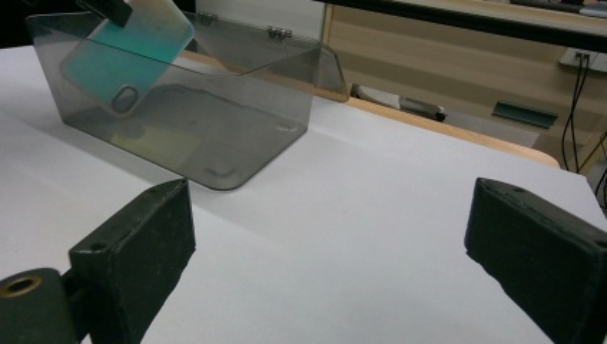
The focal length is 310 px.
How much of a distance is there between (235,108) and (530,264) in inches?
7.51

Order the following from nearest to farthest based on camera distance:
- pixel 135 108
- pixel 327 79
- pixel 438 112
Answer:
1. pixel 135 108
2. pixel 327 79
3. pixel 438 112

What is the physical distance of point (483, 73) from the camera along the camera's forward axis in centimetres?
121.9

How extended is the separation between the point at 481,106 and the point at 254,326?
1.400 meters

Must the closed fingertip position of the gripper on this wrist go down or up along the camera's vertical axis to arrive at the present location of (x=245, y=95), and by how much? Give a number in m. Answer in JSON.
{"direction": "up", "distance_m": 0.061}

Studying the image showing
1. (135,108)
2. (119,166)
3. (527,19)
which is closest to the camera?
(135,108)

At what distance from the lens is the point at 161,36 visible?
329 mm

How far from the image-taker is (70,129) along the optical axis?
31.1cm

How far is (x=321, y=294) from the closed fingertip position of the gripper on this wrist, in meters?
0.103

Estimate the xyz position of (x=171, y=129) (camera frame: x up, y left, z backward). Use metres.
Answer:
(0.033, 0.104, -0.244)

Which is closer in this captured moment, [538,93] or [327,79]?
[327,79]

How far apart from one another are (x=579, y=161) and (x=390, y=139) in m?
1.275

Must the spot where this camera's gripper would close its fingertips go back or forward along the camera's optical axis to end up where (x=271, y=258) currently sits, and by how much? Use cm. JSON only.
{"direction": "forward", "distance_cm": 9.6}

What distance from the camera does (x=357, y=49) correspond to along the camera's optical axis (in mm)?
1408

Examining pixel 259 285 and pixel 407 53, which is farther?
pixel 407 53

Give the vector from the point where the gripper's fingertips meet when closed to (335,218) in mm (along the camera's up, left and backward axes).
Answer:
(-31, -17, -136)

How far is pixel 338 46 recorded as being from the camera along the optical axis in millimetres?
1443

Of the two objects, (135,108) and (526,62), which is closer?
(135,108)

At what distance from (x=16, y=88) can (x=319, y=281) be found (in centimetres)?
43.2

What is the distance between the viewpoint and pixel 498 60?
1.171 metres

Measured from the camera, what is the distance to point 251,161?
0.267 meters

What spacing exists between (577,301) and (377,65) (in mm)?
1458

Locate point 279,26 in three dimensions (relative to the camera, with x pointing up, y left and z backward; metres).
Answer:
(0.689, 0.110, -1.475)

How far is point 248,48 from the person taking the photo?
0.371 meters

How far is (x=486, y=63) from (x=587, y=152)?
50.9 centimetres

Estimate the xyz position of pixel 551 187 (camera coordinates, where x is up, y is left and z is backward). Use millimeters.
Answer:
(-16, -263, -326)

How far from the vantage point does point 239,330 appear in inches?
6.52
